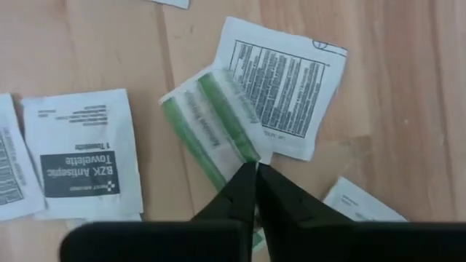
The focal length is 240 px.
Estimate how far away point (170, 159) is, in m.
0.103
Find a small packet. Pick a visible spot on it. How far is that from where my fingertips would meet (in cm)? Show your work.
Where the fingertips would meet: pixel (262, 171), depth ≈ 10.9 cm
Small packet: pixel (78, 124), depth ≈ 10.1 cm
Ahead = object depth − fingertip depth = 10.1 − 10.9 = -0.8 cm
Right of the fingertips ≈ -7.9 cm
Down from the fingertips ≈ -2.1 cm
Distance = √(ahead² + right² + down²) = √((-0.8)² + (-7.9)² + (-2.1)²) = 8.2 cm
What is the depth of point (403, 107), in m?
0.100
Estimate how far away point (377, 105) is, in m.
0.100
